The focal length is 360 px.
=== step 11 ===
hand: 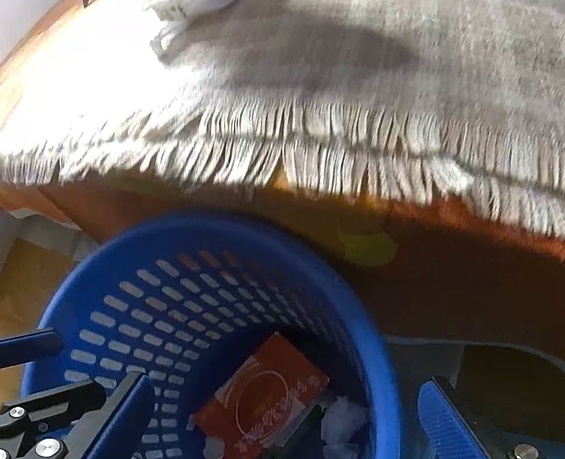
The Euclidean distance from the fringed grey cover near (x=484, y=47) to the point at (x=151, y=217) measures 8.7 inches.
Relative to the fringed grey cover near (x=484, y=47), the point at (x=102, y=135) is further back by 1.8 inches.
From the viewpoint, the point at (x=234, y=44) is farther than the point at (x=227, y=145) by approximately 1.4 inches.
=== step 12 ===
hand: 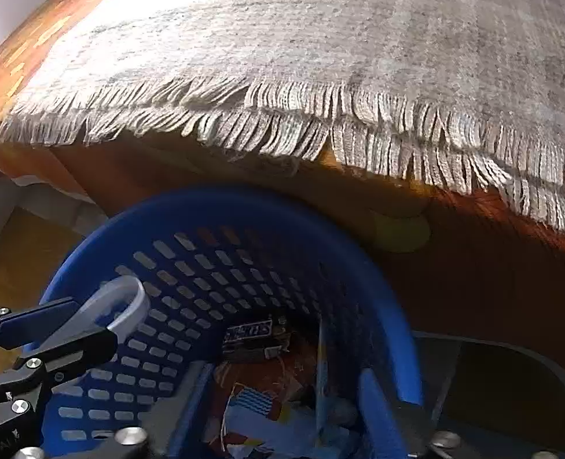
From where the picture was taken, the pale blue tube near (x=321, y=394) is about 12.6 inches away.
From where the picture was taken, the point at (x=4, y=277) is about 24.1 inches away.
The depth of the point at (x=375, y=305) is 6.2 inches.
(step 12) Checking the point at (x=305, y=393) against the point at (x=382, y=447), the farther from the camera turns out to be the point at (x=305, y=393).
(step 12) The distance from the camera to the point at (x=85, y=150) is 8.5 inches.
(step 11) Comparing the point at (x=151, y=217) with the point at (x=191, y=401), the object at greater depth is the point at (x=191, y=401).
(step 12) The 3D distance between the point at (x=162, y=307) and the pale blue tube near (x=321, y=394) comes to 6.8 inches.
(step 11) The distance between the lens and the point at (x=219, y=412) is 13.1 inches.
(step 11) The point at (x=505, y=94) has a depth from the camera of 5.0 inches.
